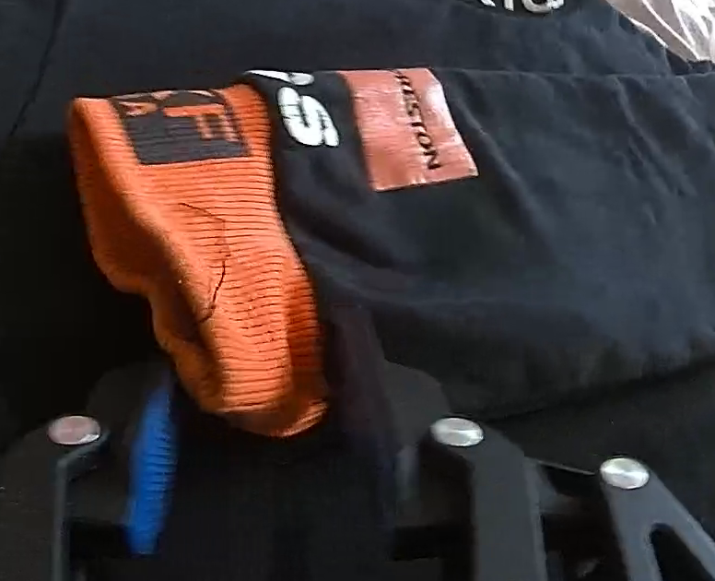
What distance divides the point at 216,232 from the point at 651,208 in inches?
7.23

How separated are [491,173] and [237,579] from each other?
14.4cm

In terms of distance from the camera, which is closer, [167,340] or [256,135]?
[167,340]

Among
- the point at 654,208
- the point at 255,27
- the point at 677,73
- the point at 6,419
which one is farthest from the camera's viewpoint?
the point at 677,73

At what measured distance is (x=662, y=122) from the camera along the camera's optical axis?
0.795 ft

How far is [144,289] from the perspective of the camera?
11.3 cm

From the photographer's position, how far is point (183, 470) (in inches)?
4.63

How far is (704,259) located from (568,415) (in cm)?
11.8

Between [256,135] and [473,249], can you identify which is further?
[473,249]

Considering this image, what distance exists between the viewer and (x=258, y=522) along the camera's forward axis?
120 millimetres

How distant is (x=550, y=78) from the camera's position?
0.22 metres

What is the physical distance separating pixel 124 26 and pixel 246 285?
0.09 metres

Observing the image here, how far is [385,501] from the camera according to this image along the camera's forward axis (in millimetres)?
76

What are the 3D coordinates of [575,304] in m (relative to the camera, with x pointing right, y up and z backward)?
(0.069, -0.007, -0.171)

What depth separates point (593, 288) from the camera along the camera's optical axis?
0.18m

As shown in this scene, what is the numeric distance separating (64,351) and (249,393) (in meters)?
0.04

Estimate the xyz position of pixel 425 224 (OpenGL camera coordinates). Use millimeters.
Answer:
(20, 19, -167)

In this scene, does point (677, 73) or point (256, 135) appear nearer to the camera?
point (256, 135)

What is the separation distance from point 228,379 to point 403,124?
10.6cm

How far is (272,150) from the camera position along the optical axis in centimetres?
14.4

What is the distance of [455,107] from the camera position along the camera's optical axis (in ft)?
0.62

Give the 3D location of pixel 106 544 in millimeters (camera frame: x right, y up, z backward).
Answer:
(-32, -36, -66)

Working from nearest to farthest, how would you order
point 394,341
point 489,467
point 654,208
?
point 489,467 < point 394,341 < point 654,208
